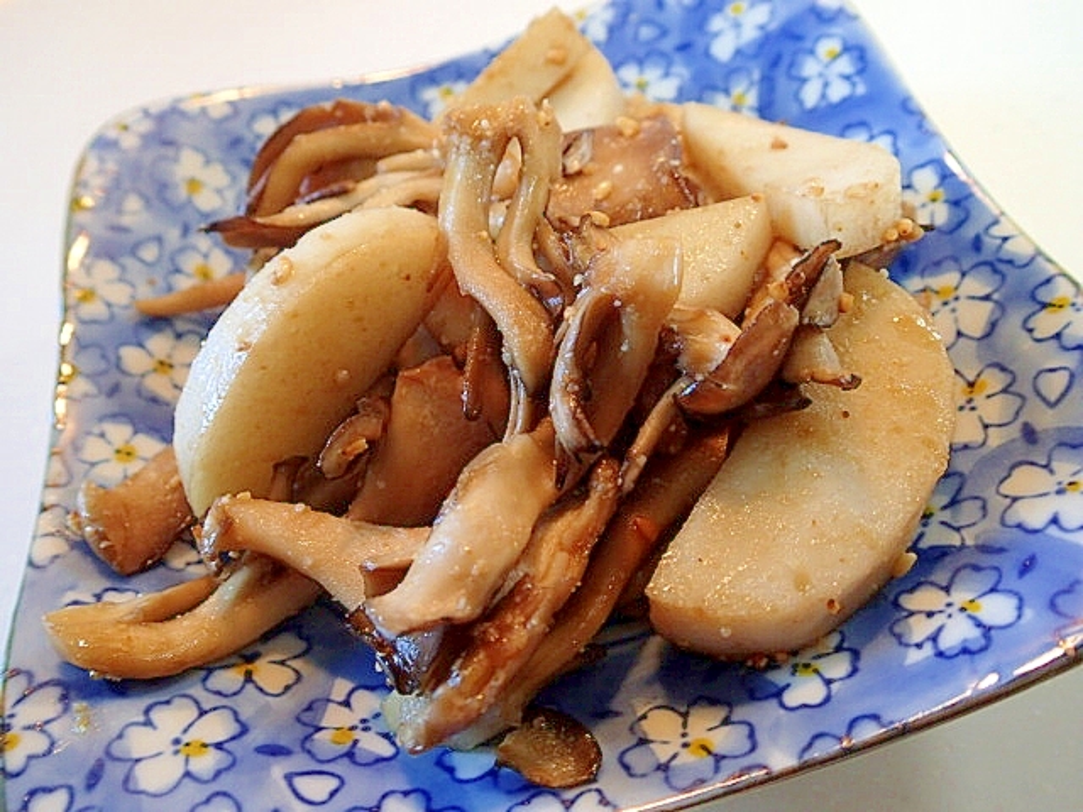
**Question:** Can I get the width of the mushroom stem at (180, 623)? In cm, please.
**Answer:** 1.1

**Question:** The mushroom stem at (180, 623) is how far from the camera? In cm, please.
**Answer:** 21.3

